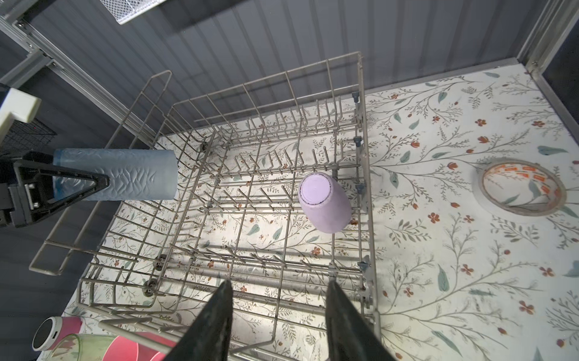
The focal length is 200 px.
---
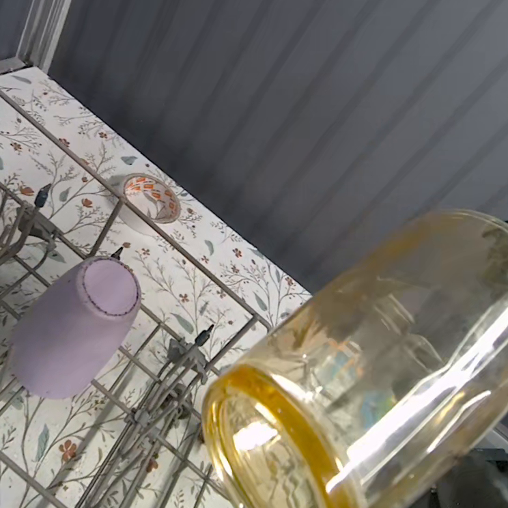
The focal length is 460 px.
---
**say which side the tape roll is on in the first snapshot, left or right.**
Right.

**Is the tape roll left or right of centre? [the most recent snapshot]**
Left.

